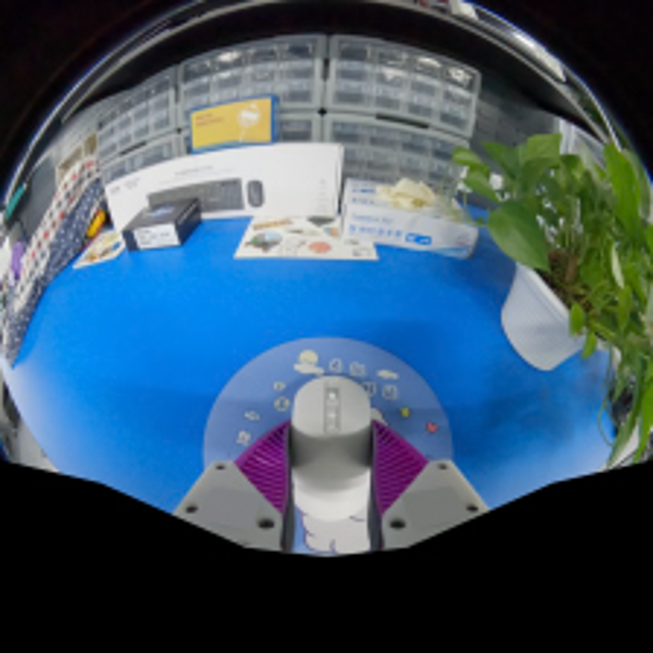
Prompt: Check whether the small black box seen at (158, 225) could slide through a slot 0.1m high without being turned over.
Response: Yes.

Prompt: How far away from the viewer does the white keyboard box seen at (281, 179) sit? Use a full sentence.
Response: The range from the camera to the white keyboard box seen at (281, 179) is 0.371m.

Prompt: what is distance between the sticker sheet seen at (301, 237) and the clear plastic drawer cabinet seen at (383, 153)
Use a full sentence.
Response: distance from the sticker sheet seen at (301, 237) to the clear plastic drawer cabinet seen at (383, 153) is roughly 0.229m

